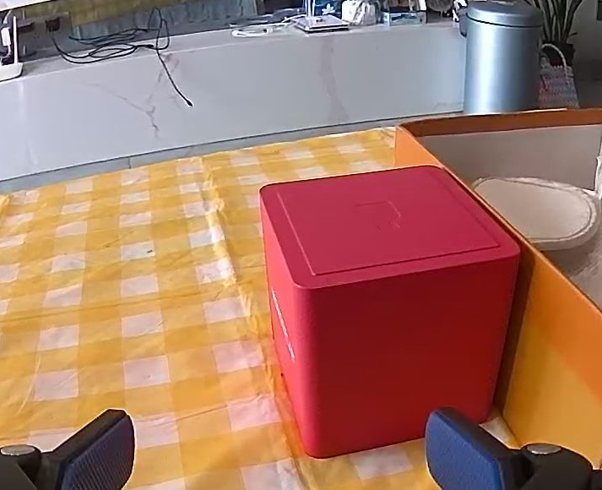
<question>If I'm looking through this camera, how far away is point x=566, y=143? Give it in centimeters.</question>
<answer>~51.1 cm</answer>
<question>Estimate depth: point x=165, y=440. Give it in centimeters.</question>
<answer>~34.9 cm</answer>
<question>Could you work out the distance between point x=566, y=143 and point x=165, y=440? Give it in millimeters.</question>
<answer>~405 mm</answer>
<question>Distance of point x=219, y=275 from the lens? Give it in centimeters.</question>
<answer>~49.9 cm</answer>
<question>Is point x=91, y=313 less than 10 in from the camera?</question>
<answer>no</answer>
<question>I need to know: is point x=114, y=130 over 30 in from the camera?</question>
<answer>yes</answer>
